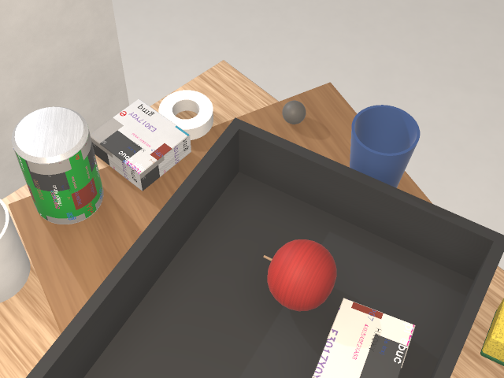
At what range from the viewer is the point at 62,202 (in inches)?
28.97

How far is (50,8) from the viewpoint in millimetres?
1028

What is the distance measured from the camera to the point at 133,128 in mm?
814

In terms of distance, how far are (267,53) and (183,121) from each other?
1.31 metres

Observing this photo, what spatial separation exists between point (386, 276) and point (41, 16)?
0.62 meters

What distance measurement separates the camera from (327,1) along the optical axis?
2252mm

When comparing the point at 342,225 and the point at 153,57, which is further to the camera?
the point at 153,57

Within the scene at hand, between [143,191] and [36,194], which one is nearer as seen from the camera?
[36,194]

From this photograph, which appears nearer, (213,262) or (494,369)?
(494,369)

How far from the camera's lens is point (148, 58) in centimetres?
208.2

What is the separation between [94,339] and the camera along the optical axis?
65.0cm

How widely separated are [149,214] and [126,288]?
131 millimetres

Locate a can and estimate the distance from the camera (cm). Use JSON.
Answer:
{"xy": [58, 164], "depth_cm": 69.0}

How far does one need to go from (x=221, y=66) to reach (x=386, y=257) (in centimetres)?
33.7

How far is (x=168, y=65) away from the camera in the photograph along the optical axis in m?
2.07

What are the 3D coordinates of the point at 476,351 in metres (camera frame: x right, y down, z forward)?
(0.215, 0.156, 0.693)

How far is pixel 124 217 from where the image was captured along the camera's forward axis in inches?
30.62

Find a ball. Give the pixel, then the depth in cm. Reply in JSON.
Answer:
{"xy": [294, 112], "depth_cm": 84.3}

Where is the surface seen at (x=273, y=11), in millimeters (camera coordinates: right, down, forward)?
(66, -544, 2219)
